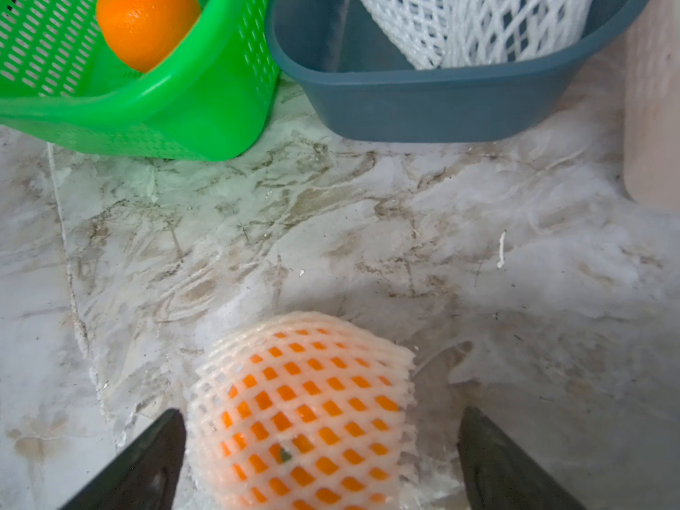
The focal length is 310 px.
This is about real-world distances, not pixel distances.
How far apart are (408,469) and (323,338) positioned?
0.080 m

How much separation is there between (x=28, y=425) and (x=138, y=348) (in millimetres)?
101

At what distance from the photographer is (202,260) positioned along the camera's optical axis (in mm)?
209

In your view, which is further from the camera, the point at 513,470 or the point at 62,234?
the point at 62,234

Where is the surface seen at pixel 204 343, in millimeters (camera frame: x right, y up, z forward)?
(-87, -52, 194)

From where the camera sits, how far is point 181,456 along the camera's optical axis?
0.303 ft

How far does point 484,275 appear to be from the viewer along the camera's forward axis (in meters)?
0.166

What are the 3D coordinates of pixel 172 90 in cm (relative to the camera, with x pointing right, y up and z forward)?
(-7.0, 6.4, 12.3)

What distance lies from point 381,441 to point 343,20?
246 millimetres

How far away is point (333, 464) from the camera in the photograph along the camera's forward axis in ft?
0.330

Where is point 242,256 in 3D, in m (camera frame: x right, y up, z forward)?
(-0.066, -0.001, 0.203)

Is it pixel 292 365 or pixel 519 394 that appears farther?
pixel 519 394

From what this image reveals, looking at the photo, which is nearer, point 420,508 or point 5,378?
point 420,508

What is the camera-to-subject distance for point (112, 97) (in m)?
0.123

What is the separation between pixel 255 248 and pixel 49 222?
0.681 feet

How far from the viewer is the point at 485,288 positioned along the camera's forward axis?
0.540ft

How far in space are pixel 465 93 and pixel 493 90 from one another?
11mm

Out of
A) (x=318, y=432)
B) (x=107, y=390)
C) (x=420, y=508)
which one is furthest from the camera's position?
(x=107, y=390)

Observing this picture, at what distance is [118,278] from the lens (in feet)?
0.732

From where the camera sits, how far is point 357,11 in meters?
0.223

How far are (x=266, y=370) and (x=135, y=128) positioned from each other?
14.9cm

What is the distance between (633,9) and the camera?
11.2 cm

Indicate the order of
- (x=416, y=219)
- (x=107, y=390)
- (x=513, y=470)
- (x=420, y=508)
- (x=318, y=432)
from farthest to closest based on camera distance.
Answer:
(x=107, y=390) → (x=416, y=219) → (x=420, y=508) → (x=318, y=432) → (x=513, y=470)
